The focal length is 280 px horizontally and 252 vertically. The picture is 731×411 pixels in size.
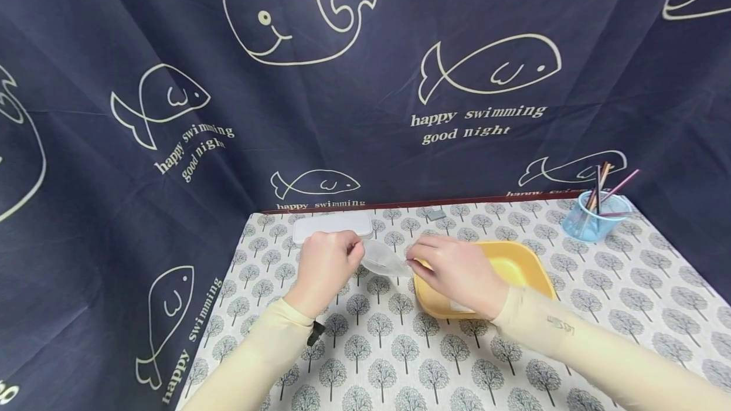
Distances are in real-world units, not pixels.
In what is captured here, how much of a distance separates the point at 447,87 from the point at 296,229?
508 mm

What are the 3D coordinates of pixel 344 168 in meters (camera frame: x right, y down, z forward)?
(-0.050, -0.099, 0.663)

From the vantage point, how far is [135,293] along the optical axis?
446 mm

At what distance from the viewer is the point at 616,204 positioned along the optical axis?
700 mm

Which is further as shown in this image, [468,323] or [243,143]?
[243,143]

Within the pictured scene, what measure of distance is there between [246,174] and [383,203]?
0.37 m

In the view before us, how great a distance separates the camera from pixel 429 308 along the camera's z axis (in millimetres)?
547

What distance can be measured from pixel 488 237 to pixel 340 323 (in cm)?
40.0

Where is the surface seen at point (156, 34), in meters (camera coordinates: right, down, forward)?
(-0.353, -0.322, 0.451)

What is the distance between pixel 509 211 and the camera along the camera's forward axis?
2.336 ft

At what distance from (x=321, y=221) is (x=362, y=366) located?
1.255 ft

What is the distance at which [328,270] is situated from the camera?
0.36 meters

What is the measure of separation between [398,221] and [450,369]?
36.7 cm

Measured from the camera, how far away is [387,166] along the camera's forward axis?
645mm

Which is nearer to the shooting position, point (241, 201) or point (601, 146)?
point (601, 146)

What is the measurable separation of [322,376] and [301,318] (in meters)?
0.24

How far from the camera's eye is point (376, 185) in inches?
27.74

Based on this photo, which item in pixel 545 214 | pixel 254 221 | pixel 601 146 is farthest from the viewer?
pixel 254 221

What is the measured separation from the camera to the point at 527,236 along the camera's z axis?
2.159 feet

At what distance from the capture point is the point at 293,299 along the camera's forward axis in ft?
1.17

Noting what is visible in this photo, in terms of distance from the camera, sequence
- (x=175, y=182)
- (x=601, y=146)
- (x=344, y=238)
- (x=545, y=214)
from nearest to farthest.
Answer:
(x=344, y=238) → (x=175, y=182) → (x=601, y=146) → (x=545, y=214)

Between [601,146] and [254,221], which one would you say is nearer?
[601,146]

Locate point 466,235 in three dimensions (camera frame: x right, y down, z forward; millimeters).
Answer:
(243, 79, 676)
